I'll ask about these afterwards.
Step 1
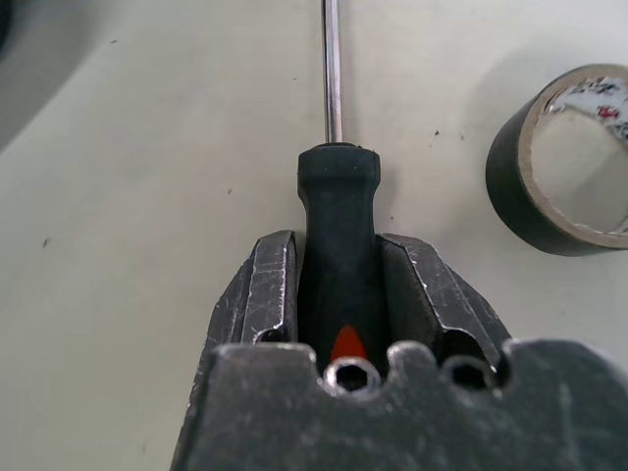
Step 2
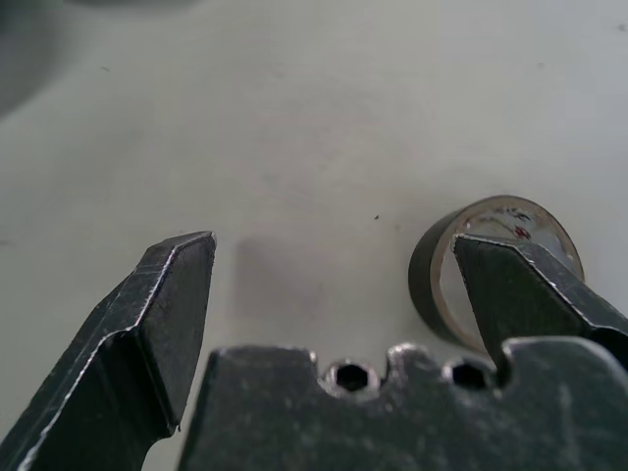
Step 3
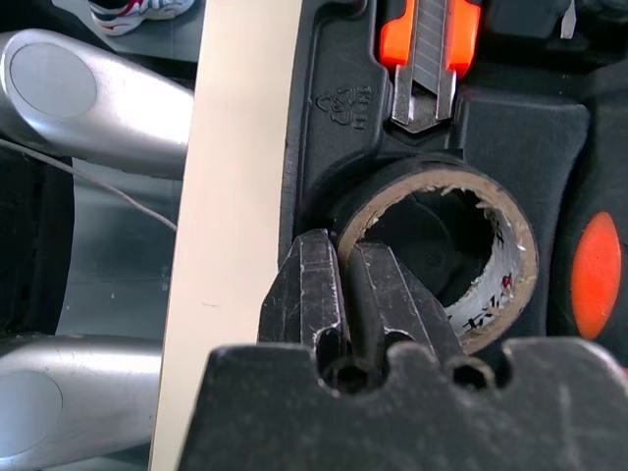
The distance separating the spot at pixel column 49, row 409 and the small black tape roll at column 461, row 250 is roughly 30.0 cm.
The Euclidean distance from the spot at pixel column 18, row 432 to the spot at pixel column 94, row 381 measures 5.4 cm.
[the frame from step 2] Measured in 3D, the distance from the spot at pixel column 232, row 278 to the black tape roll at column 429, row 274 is 5.8 cm.
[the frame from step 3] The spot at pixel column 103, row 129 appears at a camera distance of 29.9 cm.
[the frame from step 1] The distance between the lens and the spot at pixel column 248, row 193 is 11.2 cm.
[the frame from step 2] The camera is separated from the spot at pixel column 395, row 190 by 12.9 cm.
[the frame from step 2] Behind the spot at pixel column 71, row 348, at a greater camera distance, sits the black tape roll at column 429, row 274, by 5.4 cm.
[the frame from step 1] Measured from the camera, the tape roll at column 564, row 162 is 11.0 cm away.
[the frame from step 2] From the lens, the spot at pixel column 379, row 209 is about 12.7 cm away.
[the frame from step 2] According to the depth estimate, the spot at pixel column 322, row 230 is 12.3 cm from the camera.
